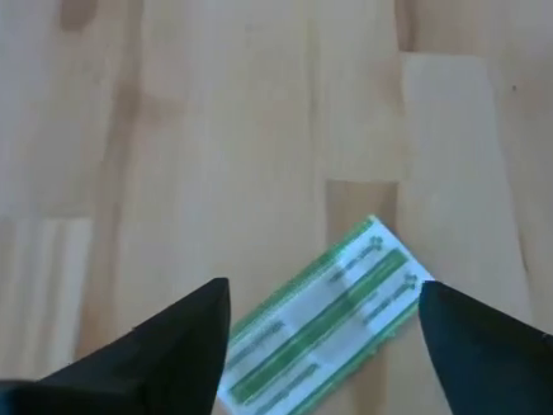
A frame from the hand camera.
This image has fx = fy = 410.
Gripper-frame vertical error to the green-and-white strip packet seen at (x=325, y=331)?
1.3 inches down.
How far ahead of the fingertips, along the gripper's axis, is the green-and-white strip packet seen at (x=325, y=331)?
1.4 inches forward.
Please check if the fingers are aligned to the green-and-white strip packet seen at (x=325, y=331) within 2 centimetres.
no
